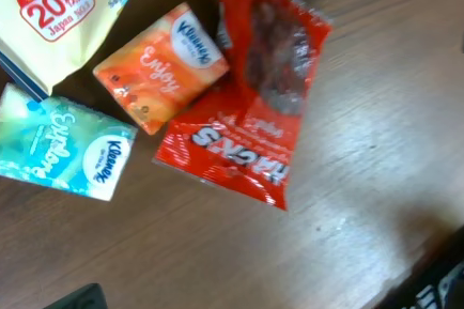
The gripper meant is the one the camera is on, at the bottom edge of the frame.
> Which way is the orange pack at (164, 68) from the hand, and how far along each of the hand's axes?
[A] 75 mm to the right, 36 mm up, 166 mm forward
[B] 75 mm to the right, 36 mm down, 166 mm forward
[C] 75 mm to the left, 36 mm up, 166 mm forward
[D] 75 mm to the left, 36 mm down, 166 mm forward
C
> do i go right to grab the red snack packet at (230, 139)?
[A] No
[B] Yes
A
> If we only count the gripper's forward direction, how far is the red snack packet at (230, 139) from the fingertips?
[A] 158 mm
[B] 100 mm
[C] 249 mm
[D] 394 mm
A
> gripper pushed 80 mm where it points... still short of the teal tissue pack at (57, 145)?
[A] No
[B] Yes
B
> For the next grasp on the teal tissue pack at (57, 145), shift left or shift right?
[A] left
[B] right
A
